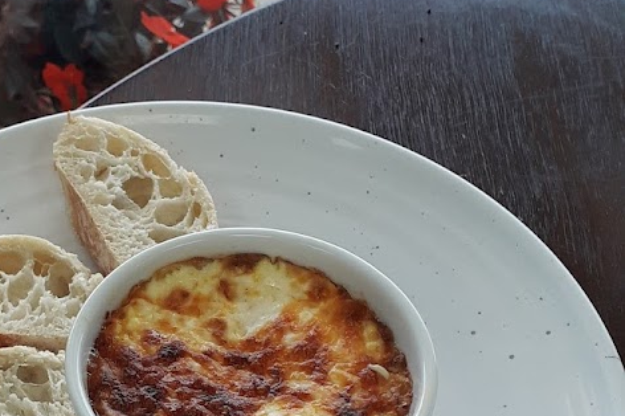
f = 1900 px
Q: distance between point (358, 371) and the baked cheese dish seen at (250, 378) (inches)? Answer in JSON. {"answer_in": 1.2}
So how far away from us is the baked cheese dish seen at (250, 378) in this picture (inches)? Answer in JSON. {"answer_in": 21.5}
Is the distance from the camera to point (446, 92) smaller than the distance from the camera to point (297, 395)? Answer in JSON. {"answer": false}
how far away is point (291, 366) from the camera in this shot
Use inches. Answer in JSON. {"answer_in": 21.6}
